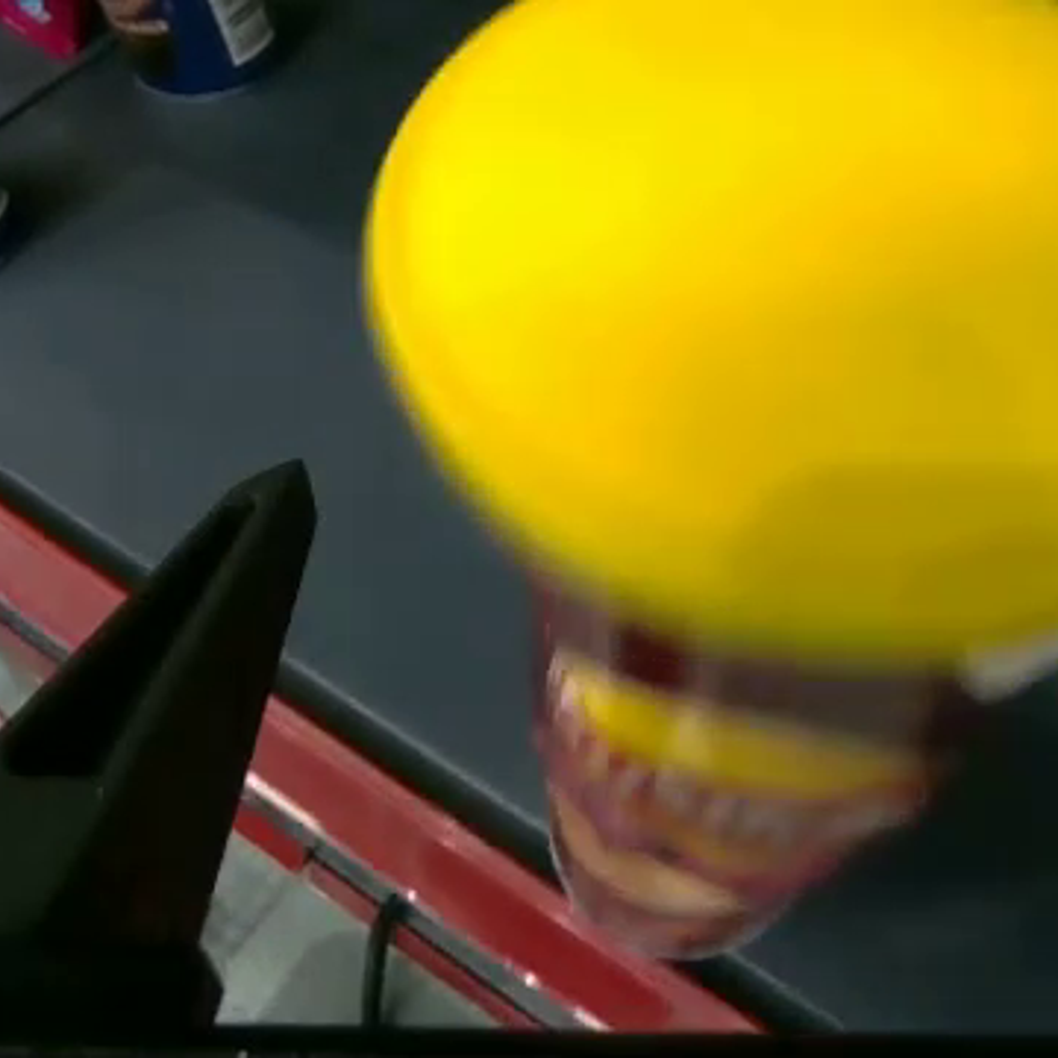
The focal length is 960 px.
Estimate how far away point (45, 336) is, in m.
0.342
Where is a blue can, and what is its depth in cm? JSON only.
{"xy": [201, 42], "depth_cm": 38.1}
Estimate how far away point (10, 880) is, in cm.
6.7
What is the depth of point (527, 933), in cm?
25.0
